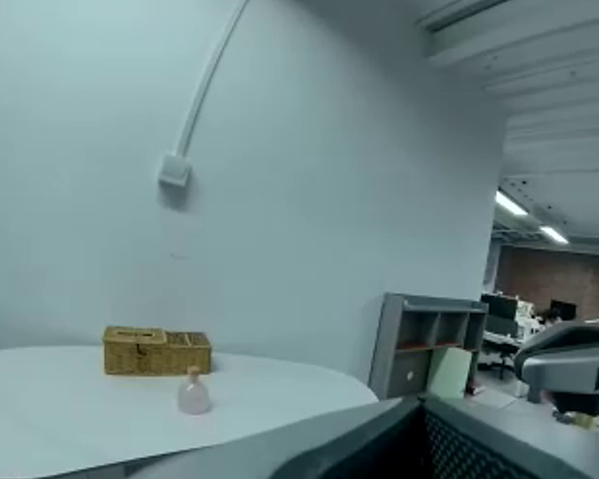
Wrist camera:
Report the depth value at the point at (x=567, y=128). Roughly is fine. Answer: 1.7 meters
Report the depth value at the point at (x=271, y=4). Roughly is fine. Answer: 1.1 meters
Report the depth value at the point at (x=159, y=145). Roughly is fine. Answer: 1.0 meters
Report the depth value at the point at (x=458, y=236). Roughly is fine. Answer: 1.7 meters
